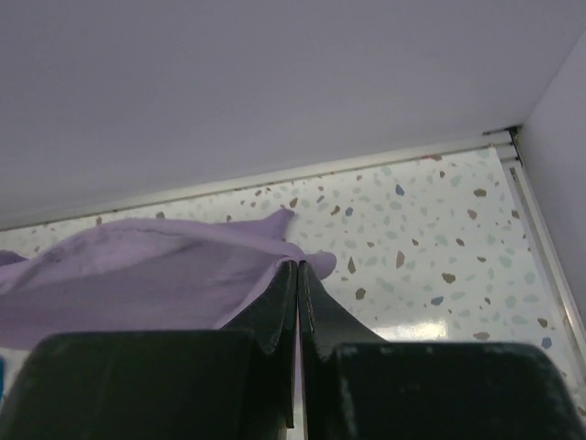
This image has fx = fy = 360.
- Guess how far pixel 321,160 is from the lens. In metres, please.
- Approximately 0.638 m.
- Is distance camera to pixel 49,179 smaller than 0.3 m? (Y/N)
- N.
